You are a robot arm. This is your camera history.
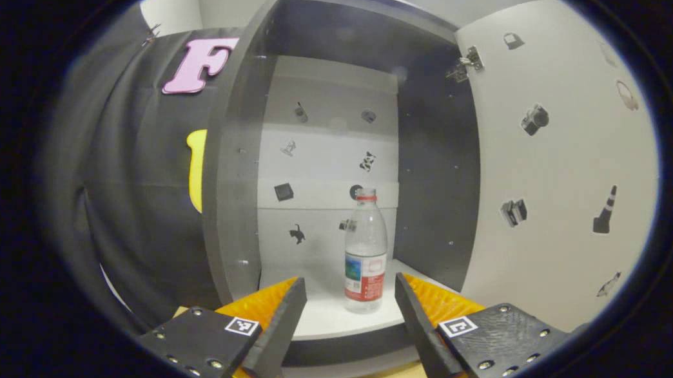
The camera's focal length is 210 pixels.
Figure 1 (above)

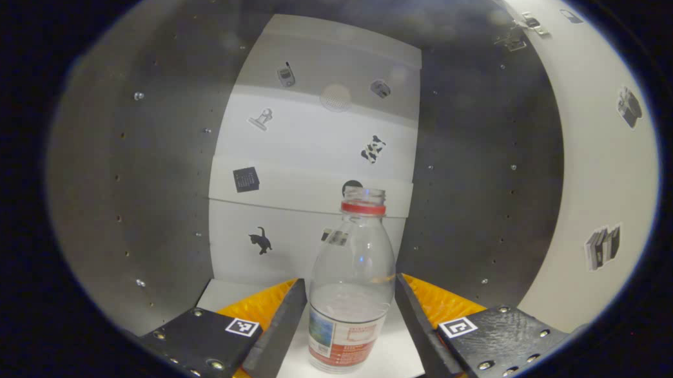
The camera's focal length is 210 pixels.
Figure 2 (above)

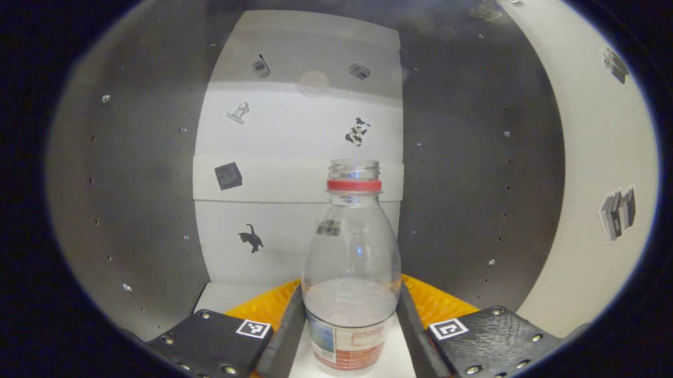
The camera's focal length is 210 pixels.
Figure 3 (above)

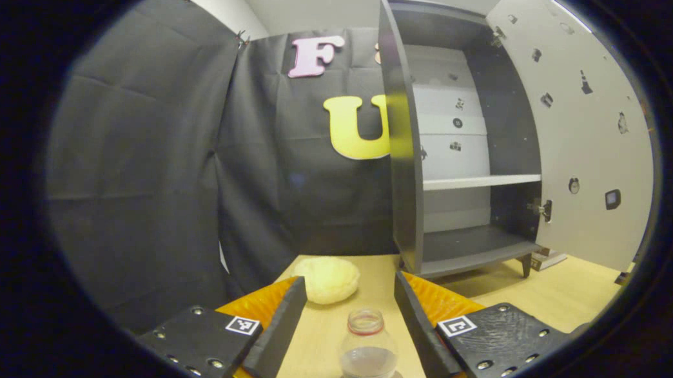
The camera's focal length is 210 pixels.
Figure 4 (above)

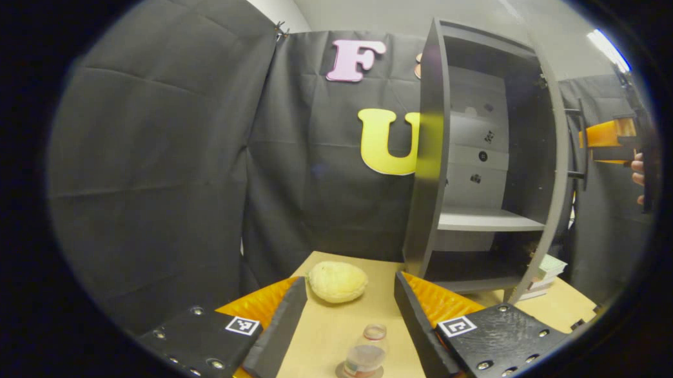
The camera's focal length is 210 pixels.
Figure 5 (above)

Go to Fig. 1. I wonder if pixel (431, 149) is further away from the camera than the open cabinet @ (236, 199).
yep
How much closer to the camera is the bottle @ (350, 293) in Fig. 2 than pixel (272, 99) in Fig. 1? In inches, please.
13 inches
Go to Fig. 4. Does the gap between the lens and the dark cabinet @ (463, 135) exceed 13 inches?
yep
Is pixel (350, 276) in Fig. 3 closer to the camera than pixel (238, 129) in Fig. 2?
yep
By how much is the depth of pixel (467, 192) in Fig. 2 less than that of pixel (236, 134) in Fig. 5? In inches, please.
23 inches
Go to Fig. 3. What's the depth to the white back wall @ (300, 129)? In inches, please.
about 13 inches
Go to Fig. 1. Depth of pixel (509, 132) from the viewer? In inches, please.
about 8 inches
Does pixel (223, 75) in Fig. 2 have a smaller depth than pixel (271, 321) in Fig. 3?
nope
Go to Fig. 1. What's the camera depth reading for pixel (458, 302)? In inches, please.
about 4 inches
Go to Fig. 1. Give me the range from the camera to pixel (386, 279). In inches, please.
about 17 inches
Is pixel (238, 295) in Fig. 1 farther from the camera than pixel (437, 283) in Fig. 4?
nope
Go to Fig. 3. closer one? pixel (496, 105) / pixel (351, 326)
pixel (351, 326)
